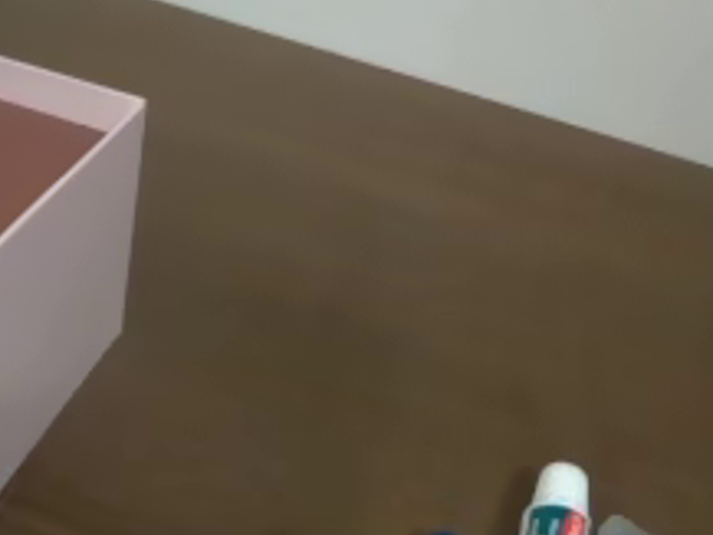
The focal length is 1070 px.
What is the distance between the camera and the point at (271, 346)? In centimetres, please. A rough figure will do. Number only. 40
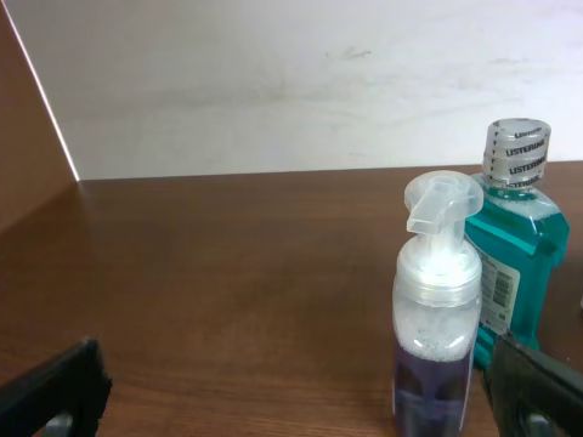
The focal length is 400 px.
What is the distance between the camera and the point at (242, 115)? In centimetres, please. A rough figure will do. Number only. 61
